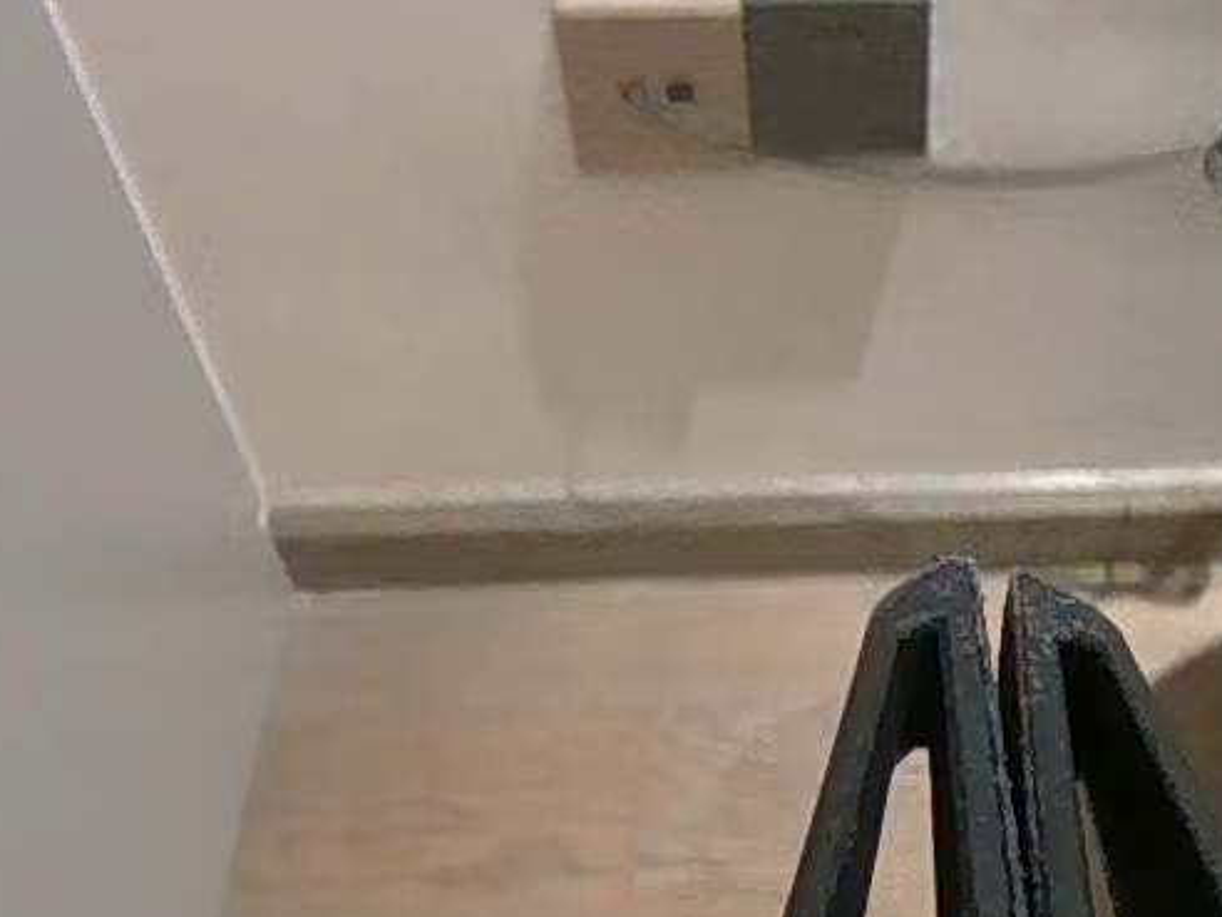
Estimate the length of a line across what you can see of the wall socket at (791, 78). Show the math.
Actual size ≈ 18.9 cm
Endpoints: (563, 84), (928, 76)
Size in pixels = √((928 - 563)² + (84 - 76)²) = 365 px
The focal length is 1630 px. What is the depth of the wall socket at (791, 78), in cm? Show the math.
Depth = focal length · actual size / size in pixels = 1630 · 18.9 / 365 = 84.4 cm
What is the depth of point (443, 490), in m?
1.090
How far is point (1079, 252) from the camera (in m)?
0.935
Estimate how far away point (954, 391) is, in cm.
102.6
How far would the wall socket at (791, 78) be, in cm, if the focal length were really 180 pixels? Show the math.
Depth = focal length · actual size / size in pixels = 180 · 18.9 / 365 = 9.3 cm
